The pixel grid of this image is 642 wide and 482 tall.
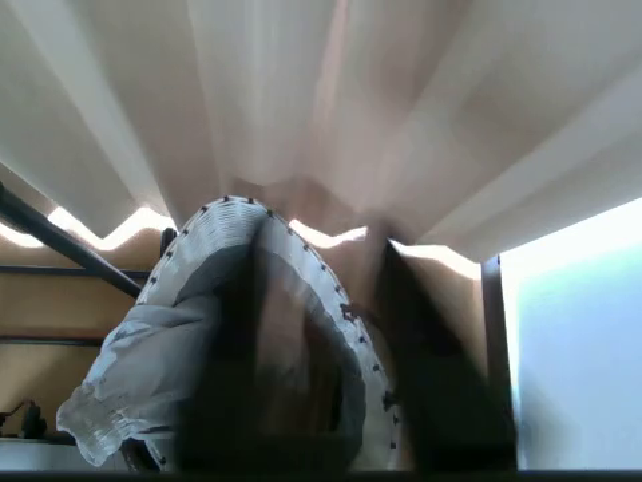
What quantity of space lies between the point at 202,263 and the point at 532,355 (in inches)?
28.75

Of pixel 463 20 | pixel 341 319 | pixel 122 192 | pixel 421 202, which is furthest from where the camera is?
pixel 421 202

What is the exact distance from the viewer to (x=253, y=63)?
469 mm

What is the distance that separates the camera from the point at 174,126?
56.8 cm

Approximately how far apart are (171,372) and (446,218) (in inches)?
28.51

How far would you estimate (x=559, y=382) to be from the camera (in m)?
0.888

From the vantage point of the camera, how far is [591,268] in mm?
824

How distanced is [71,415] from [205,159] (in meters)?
0.400

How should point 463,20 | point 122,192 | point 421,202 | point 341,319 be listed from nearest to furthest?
1. point 463,20
2. point 341,319
3. point 122,192
4. point 421,202

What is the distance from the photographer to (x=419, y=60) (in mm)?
508

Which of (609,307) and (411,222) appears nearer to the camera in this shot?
(609,307)

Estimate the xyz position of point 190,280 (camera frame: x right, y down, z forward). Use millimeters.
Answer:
(-207, 63, 673)

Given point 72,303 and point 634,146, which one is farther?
point 72,303

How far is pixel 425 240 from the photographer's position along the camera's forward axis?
1.147 meters

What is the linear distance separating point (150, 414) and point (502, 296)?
880 mm

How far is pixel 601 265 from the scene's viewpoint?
0.805 m

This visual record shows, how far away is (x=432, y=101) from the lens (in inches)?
23.59

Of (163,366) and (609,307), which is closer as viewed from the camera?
(163,366)

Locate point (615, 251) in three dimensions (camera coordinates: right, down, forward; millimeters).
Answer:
(502, 17, 775)

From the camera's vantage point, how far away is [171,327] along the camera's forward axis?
578mm

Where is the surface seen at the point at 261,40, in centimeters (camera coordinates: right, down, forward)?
(-6.1, -20.5, 43.9)

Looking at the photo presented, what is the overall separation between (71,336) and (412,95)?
836mm

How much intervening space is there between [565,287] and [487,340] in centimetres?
29.0
